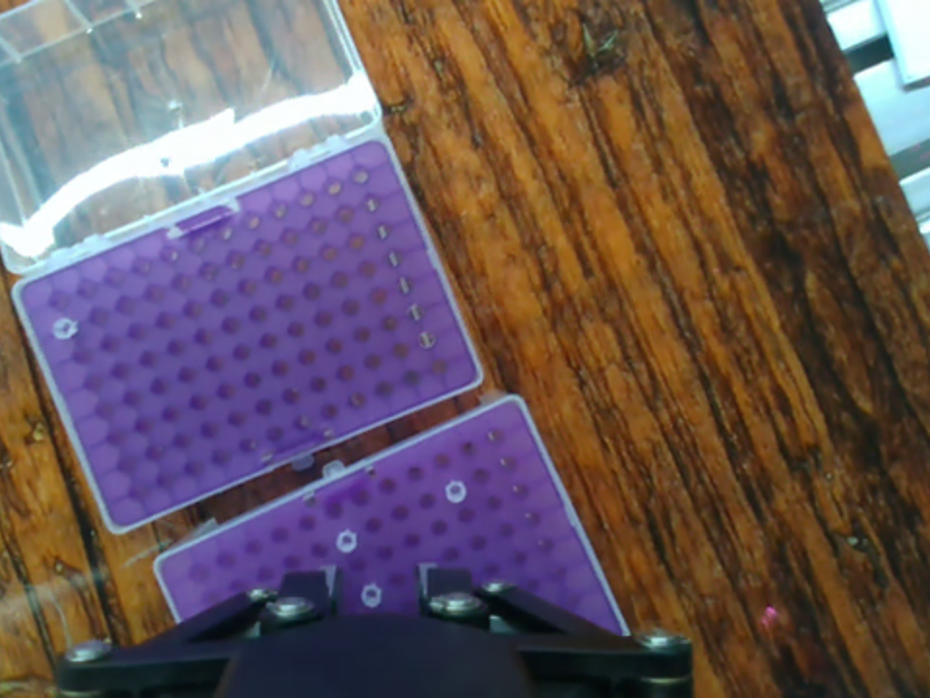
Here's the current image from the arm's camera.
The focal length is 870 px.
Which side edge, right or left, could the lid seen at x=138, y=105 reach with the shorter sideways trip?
left
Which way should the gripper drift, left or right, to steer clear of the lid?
right
